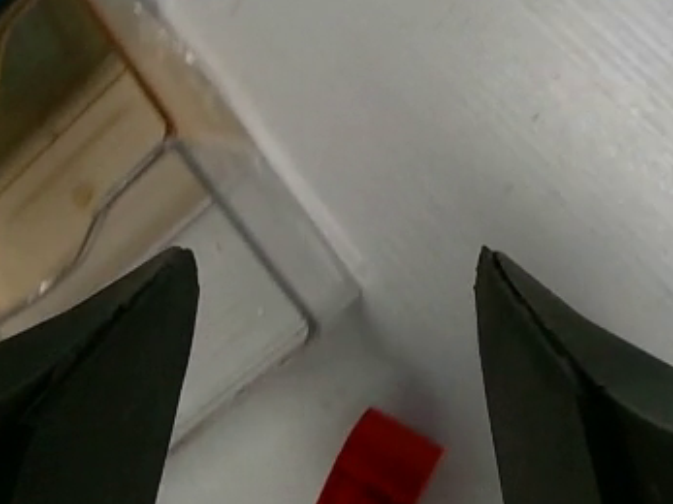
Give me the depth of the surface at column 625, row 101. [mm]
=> 257
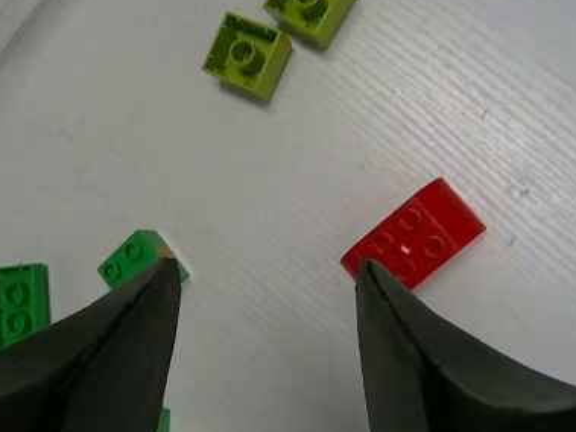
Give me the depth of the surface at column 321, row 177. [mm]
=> 295
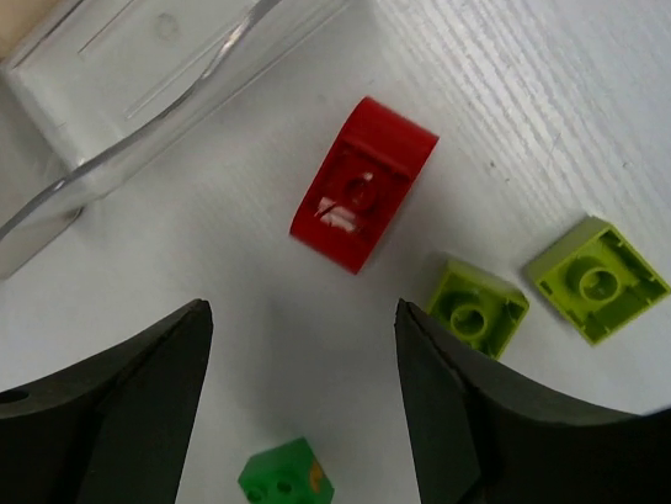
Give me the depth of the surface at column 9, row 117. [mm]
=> 200
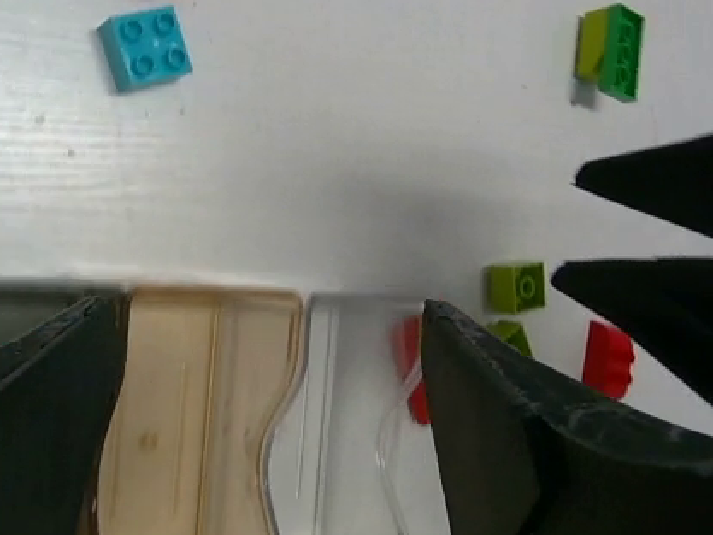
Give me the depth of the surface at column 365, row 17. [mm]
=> 387
